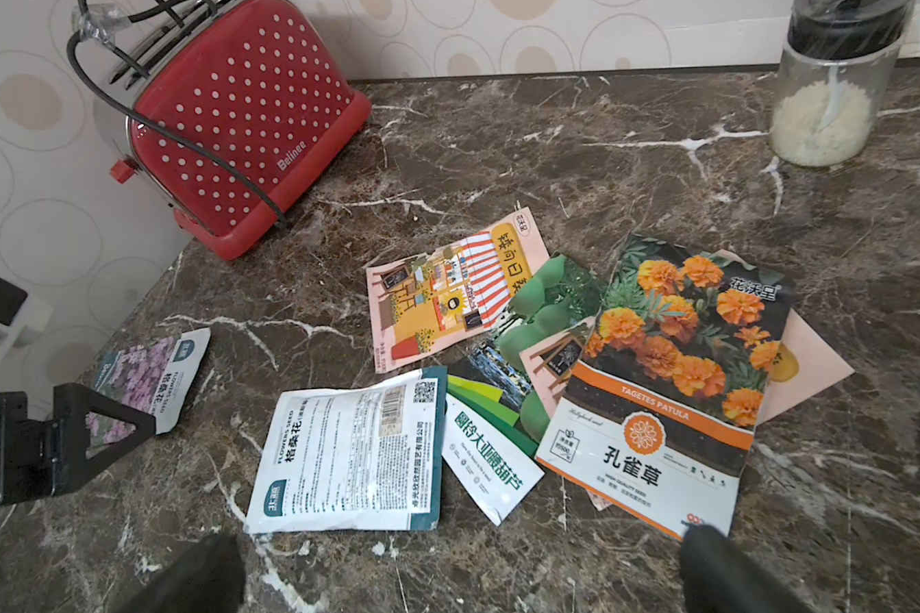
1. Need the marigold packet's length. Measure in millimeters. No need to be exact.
I'd guess 171 mm.
